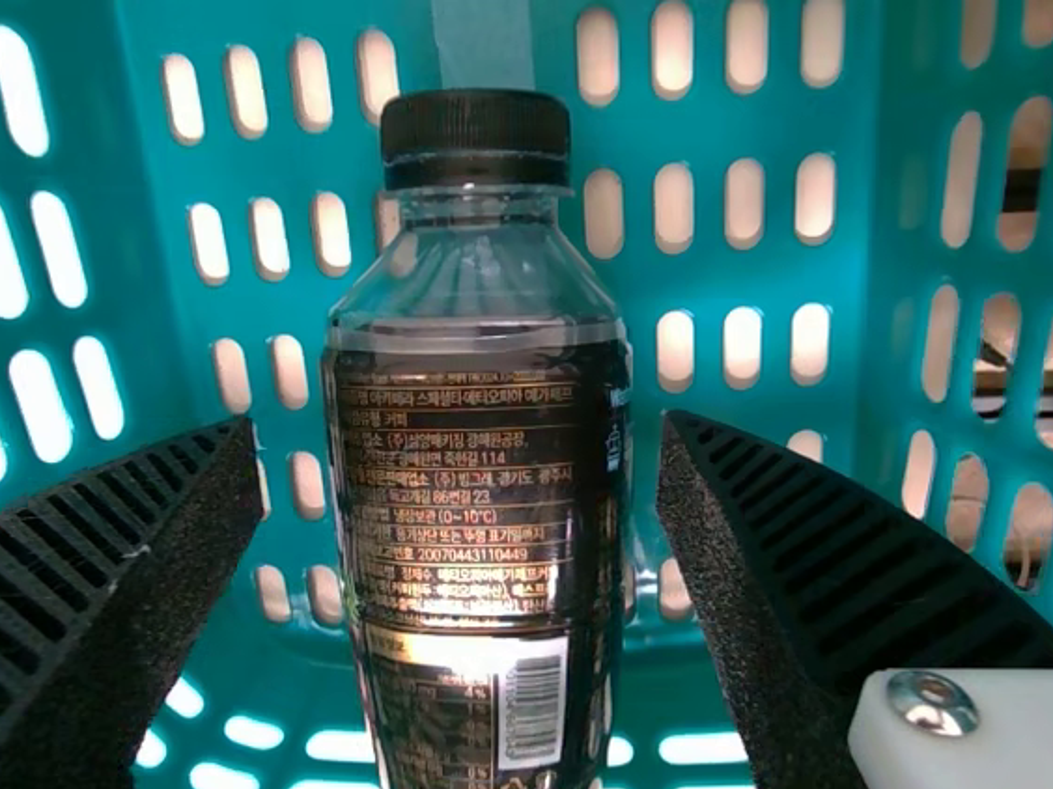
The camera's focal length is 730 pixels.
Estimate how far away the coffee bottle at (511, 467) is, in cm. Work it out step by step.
Physical size ~ 6.3 cm
Endpoints: (331, 467), (630, 467)
Size in the image = 630 - 331 = 299 px
Distance from the camera = focal length * physical size / size in the image = 730 * 6.3 / 299 = 15.4 cm
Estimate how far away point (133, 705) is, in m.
0.10
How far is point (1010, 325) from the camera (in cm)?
14.8
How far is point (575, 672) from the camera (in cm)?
15.7
